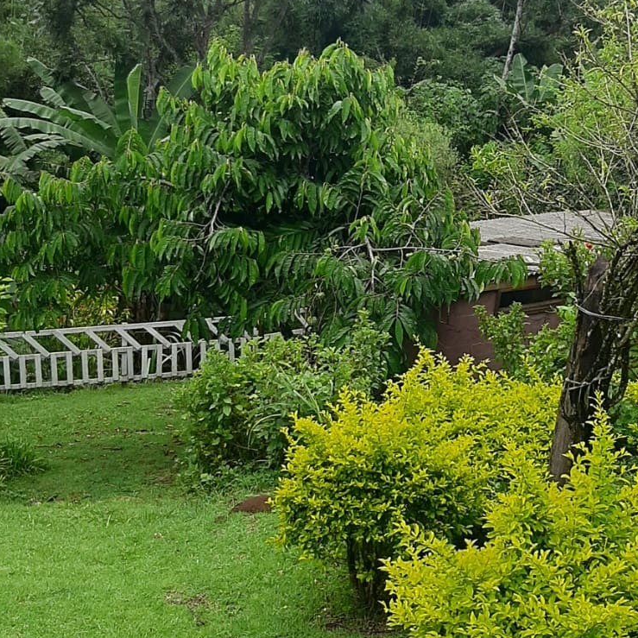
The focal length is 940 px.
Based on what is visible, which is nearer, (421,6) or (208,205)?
(208,205)

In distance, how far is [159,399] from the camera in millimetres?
11319

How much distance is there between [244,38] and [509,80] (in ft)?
21.7

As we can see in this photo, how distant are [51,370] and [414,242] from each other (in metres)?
6.32

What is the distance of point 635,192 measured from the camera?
4.04 metres

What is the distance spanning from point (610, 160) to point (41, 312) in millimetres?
5018

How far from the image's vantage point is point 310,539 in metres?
4.37

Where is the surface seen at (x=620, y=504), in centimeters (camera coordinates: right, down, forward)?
(109, 67, 335)

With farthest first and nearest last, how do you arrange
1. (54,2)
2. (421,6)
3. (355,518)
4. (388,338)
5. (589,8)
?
(421,6) → (54,2) → (388,338) → (589,8) → (355,518)

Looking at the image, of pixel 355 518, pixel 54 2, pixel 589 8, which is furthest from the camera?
pixel 54 2

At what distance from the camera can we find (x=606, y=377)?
4.11m

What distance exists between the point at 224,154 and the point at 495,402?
11.3 ft

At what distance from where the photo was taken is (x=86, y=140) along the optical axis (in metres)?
14.6

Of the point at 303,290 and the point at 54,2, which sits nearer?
the point at 303,290

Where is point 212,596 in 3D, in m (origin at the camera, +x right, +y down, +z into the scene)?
(-0.52, 1.38, 4.88)

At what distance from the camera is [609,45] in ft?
19.2

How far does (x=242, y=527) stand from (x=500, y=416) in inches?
79.6

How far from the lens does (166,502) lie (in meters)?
6.95

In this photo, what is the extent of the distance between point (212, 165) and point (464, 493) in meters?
3.84

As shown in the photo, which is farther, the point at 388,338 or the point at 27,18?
the point at 27,18

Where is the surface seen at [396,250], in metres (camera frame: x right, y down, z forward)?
(0.62, -0.54, 7.40)

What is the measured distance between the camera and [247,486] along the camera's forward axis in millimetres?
6999

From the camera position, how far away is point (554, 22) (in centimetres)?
2578
